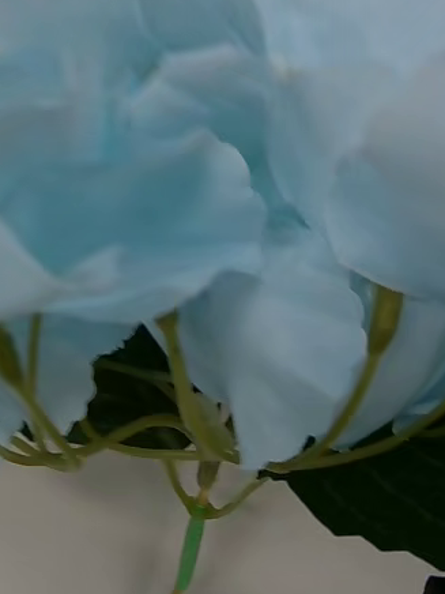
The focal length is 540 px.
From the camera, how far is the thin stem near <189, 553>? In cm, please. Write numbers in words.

fifteen centimetres

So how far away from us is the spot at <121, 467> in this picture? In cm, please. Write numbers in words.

fifteen centimetres

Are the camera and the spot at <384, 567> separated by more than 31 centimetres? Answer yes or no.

no

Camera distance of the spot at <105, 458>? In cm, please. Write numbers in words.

fifteen centimetres

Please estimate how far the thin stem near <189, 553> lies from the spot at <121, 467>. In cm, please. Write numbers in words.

three centimetres

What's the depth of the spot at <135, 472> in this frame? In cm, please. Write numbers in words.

fifteen centimetres

